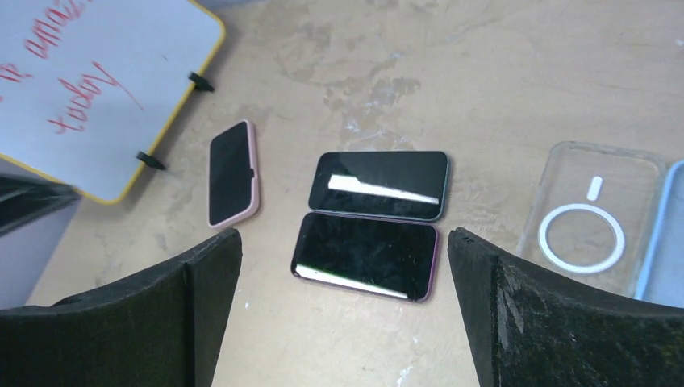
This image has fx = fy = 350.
Operator: The dark phone at 234,187, left or right of the fingertips, and how much? Measure in centimeters.
Robot: 14.3cm left
Operator: How far is it, along the gripper's heading, from the fingertips to the dark phone at 234,187? Measure in centimeters.
Robot: Around 20.6cm
Operator: Lateral shift needed to align the end effector with the pink phone case at 248,213? Measure in centimeters.
Robot: 11.9cm left
Operator: What forward distance along the tool axis separates the fingertips from the pink phone case at 248,213? Measure in centimeters.
Robot: Around 16.8cm
